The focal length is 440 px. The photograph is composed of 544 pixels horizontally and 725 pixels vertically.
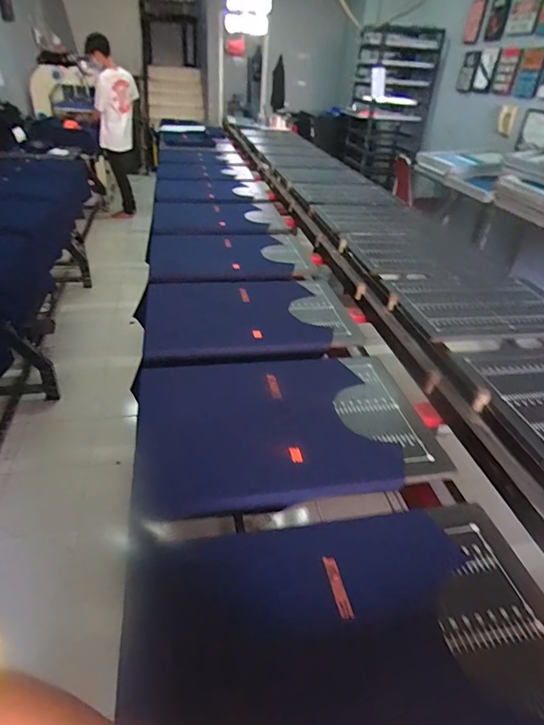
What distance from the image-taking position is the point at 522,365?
3.688 ft

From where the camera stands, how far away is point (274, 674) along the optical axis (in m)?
0.558

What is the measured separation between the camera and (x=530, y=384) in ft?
3.497

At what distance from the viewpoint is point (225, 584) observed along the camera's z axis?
2.068ft

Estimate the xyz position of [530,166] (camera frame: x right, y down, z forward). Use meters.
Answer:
(1.246, -0.949, 2.128)

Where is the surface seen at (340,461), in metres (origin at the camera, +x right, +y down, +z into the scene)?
(0.131, 0.190, 0.847)

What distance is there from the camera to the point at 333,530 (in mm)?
693

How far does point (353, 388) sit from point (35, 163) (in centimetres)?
228.0

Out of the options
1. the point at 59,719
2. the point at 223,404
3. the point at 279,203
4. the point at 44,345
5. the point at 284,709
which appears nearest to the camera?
the point at 59,719

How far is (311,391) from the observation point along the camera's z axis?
1.015 meters

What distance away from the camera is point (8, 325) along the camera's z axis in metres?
1.817

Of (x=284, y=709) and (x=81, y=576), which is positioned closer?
(x=284, y=709)

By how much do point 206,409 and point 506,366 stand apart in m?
0.757

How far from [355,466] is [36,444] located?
1.459 metres

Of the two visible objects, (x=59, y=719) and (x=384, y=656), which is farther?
(x=384, y=656)

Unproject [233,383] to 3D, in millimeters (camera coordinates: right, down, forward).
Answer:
(-89, 48, 1022)

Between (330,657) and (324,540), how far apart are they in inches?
6.02

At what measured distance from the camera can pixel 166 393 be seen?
98.3 centimetres

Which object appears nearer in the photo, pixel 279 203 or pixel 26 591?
pixel 26 591

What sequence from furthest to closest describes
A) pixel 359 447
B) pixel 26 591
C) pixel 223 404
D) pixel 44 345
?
pixel 44 345 > pixel 26 591 > pixel 223 404 > pixel 359 447

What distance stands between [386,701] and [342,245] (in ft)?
4.732

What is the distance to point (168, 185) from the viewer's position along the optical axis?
215.5 cm

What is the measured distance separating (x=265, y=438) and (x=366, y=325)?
588 millimetres
